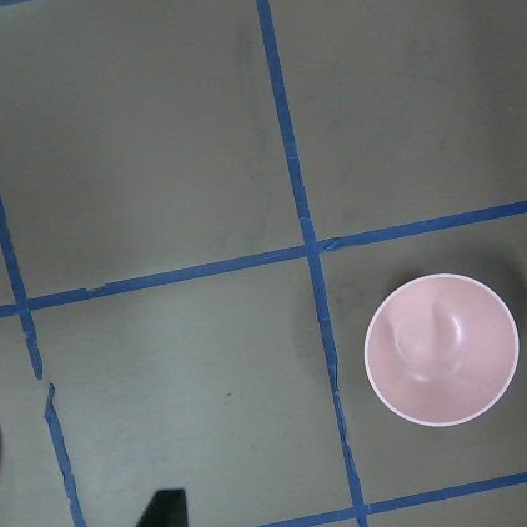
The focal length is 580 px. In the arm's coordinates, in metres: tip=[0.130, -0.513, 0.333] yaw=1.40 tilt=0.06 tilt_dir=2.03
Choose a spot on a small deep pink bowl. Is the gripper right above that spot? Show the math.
Small deep pink bowl: pixel (441, 341)
Where the gripper would land: (317, 331)
Offset right in the picture ~ 0.104 m
Offset up in the picture ~ -0.010 m
Picture right, in the arm's axes = (cos(yaw), sin(yaw)) = (cos(1.40), sin(1.40)) = (0.170, 0.985)
Picture up, in the arm's axes = (-sin(yaw), cos(yaw)) = (-0.985, 0.170)
Move = offset right * picture right + offset up * picture up = 0.104 * (0.170, 0.985) + (-0.010) * (-0.985, 0.170) = (0.028, 0.101) m
New position = tip + move = (0.130, -0.513) + (0.028, 0.101) = (0.158, -0.412) m
Distance to move = sqrt(0.028**2 + 0.101**2) = 0.105 m
Lined up (within 0.02 m)? 0.105 >= 0.02, so no
